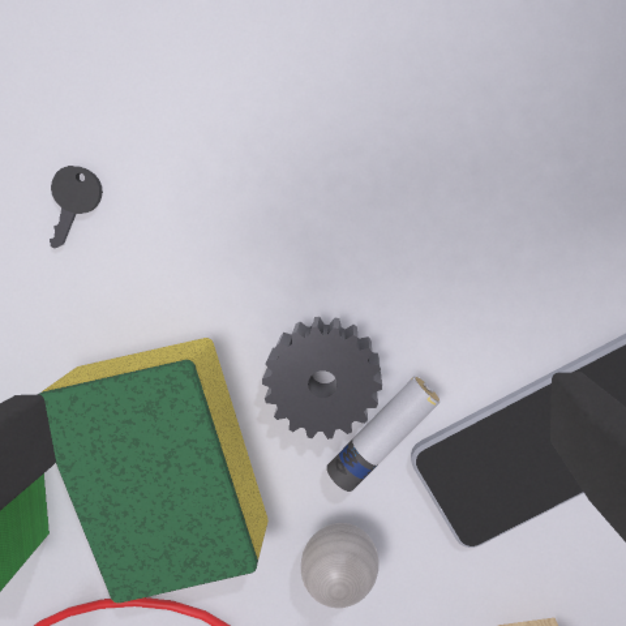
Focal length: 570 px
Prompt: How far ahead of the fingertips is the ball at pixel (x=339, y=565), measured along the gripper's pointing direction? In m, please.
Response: 0.125 m.

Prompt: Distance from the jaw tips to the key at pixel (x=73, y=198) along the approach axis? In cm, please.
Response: 15.0 cm.

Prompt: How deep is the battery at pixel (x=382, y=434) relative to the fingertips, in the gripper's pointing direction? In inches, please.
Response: 5.7 in.

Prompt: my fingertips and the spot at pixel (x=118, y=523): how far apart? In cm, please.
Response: 18.5 cm.

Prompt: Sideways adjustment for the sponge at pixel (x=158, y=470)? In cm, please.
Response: Left 8.2 cm.

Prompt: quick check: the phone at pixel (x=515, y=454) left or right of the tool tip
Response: Right.

